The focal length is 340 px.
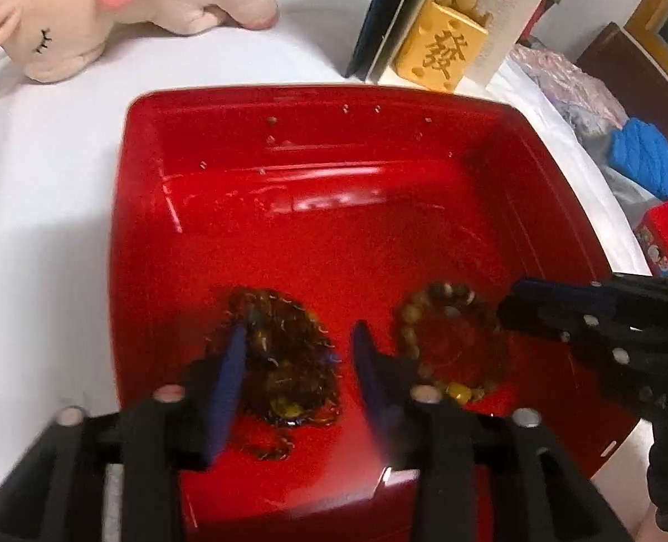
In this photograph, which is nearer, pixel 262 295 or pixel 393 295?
pixel 262 295

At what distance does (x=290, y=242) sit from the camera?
7.49 inches

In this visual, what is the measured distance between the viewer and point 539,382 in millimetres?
195

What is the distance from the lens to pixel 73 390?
124 mm

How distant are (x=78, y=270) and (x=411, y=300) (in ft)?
0.615

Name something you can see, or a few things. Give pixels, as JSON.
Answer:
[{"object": "tray", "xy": [141, 239]}, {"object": "bead ring", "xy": [448, 345]}]

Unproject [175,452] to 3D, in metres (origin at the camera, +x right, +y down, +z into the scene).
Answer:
(-0.034, 0.041, 0.063)

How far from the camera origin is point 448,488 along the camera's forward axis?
0.053 metres

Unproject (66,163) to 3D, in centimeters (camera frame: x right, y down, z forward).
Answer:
(-17.6, -7.0, 16.8)

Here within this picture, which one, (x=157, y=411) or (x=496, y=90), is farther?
(x=496, y=90)

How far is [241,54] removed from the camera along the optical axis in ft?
0.832

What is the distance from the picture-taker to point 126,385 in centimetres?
8.6

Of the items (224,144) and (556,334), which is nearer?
(556,334)

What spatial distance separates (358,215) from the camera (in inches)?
8.26

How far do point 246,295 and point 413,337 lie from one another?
89 millimetres

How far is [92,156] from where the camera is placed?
176 millimetres

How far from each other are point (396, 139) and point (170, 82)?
18.2 centimetres

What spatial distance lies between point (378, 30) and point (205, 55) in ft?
0.494
